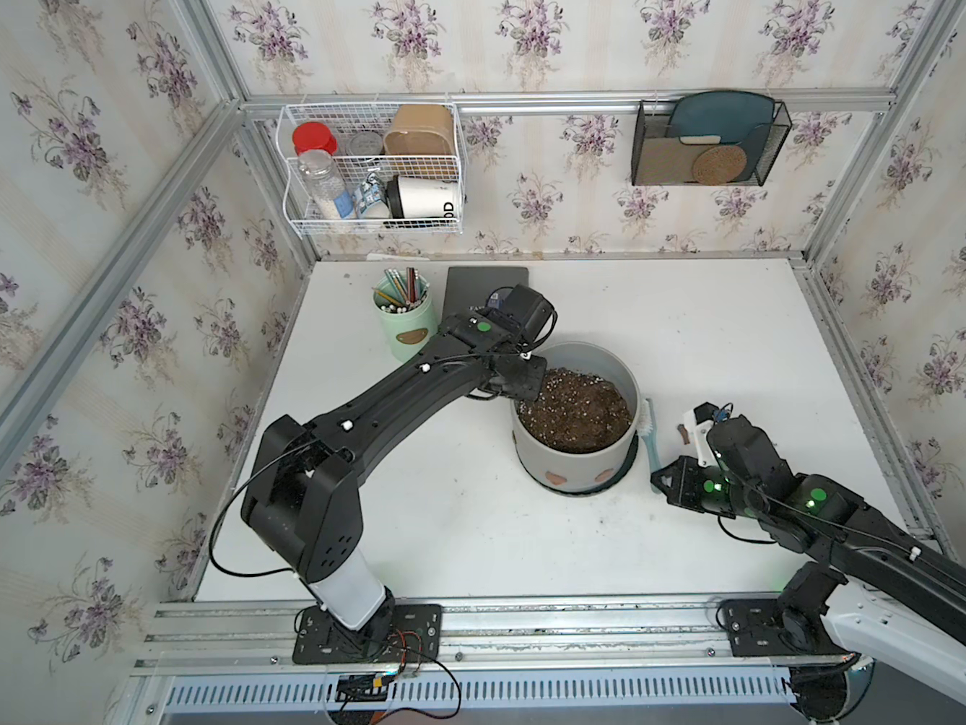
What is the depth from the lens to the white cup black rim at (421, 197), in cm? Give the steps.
Physical size ≈ 12.5 cm
Edges: (385, 197), (457, 197)
Size in pixels = 457 − 385 = 72 px
Focal length ≈ 530 px
Depth = focal length × physical size ÷ size in pixels = 530 × 12.5 ÷ 72 = 92.0 cm
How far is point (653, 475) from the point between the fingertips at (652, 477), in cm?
0.8
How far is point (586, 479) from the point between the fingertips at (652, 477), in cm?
10.0
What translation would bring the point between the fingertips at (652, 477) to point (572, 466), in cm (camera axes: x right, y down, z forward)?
-12.1, -1.3, 1.2
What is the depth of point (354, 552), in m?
0.489
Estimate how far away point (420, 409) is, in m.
0.630
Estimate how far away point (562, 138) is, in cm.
106.0
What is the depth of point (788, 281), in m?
1.187
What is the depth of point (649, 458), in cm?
82.6
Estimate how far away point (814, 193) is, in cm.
115.7
